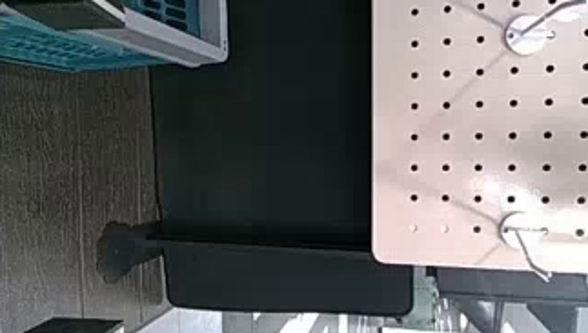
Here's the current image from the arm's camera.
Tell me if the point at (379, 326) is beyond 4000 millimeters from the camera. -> Nope
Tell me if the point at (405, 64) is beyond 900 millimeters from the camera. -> Nope
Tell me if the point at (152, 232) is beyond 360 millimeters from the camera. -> Yep
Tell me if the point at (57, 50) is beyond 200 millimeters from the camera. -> Yep
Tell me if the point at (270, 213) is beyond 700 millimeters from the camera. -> Nope
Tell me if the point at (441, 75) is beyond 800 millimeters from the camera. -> Nope
